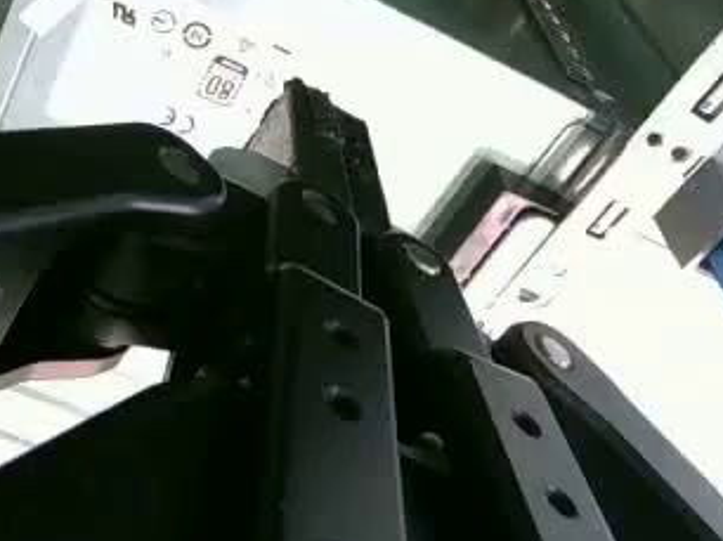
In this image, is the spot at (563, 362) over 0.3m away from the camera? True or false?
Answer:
false
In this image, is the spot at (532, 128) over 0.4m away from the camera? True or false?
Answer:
false
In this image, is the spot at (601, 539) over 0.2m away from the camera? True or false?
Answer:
false
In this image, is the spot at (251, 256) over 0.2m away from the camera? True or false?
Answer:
false
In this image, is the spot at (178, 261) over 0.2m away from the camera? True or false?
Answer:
false
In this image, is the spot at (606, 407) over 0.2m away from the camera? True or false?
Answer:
false
